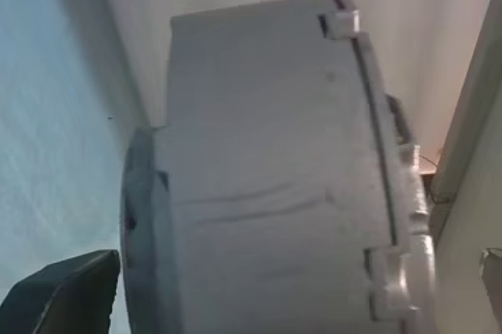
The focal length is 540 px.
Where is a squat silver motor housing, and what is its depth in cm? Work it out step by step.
Location: (279, 247)
Edges: (124, 276), (432, 257)
Size in pixels = sqrt((432 - 124)**2 + (276 - 257)**2) = 309 px
Physical size ~ 4.5 cm
Depth = focal length * physical size / size in pixels = 540 * 4.5 / 309 = 7.9 cm
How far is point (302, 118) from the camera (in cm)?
8.0
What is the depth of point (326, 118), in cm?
8.0
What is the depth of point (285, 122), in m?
0.080
